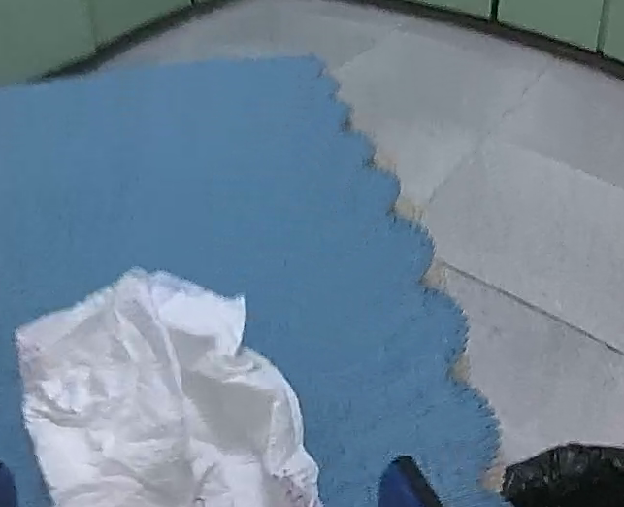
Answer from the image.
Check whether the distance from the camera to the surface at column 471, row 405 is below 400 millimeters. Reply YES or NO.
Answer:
YES
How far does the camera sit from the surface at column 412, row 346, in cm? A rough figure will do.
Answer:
19 centimeters
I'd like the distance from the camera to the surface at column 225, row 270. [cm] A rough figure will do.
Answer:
22 centimeters
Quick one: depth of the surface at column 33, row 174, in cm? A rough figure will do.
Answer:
28 centimeters
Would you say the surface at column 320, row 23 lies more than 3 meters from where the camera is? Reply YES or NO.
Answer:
NO
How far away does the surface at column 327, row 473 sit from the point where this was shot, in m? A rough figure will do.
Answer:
0.16 meters
